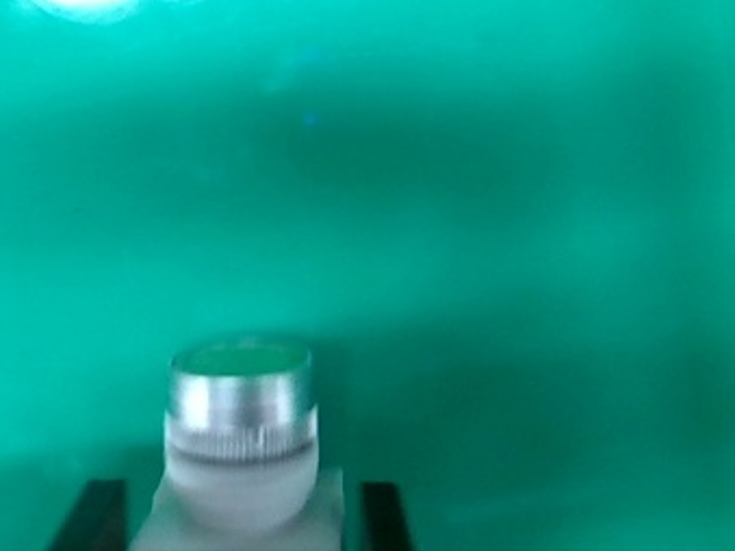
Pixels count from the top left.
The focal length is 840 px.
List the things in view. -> green-topped silver and white cylinder, two dark pieces, green surface
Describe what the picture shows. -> A silver and white cylindrical part with a green top sits between two dark pieces at the bottom of the view, against a blurry, glossy green surface.
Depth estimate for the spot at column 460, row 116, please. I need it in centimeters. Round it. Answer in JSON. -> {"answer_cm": 15}
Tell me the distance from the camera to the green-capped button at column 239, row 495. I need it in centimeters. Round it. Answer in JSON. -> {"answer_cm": 14}
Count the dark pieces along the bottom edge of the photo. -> two
